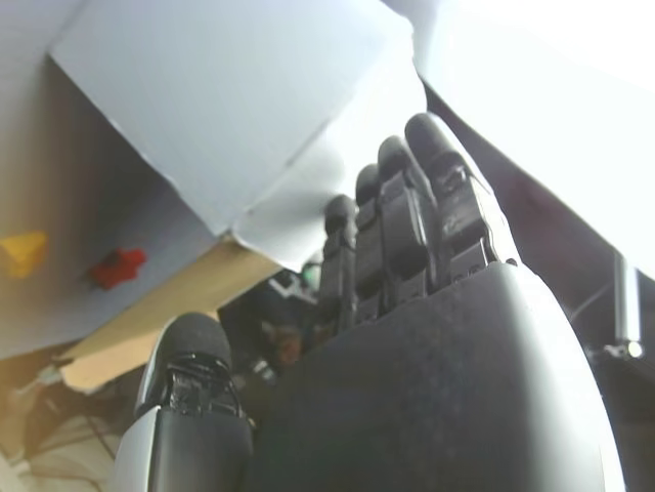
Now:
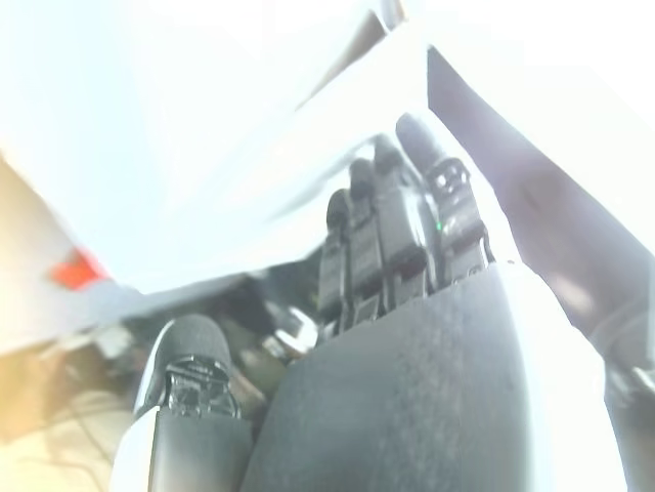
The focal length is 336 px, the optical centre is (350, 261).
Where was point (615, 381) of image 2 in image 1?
[590, 359]
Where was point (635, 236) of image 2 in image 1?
[593, 232]
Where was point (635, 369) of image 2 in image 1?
[606, 347]
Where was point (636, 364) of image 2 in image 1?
[607, 343]
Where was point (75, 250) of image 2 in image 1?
[112, 252]
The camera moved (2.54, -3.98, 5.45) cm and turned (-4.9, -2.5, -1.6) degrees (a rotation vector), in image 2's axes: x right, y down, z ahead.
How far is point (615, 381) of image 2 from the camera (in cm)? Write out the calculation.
Same point in image 1: (590, 359)
Lens distortion: small
With the camera's turn undone = (590, 359) rotated by (4.9, 2.5, 1.6) degrees = (605, 338)
Shift in y = 338 - 381 = -43 px
Pixels from centre = 338 - 261 = 77 px
Depth = (focal length * move down - pixels from centre * move ahead) / shift = (336 * (-3.98) - 77 * 5.45) / (-43) = (-1337.28 - 419.65) / (-43) = -1756.93 / (-43) = 40.9 cm
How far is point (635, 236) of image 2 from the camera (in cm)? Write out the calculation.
Same point in image 1: (593, 232)
Lens distortion: small
With the camera's turn undone = (593, 232) rotated by (4.9, 2.5, 1.6) degrees = (620, 209)
Shift in y = 209 - 236 = -27 px
Pixels from centre = 209 - 261 = -52 px
Depth = (focal length * move down - pixels from centre * move ahead) / shift = (336 * (-3.98) - (-52) * 5.45) / (-27) = (-1337.28 - (-283.4)) / (-27) = -1053.88 / (-27) = 39.0 cm
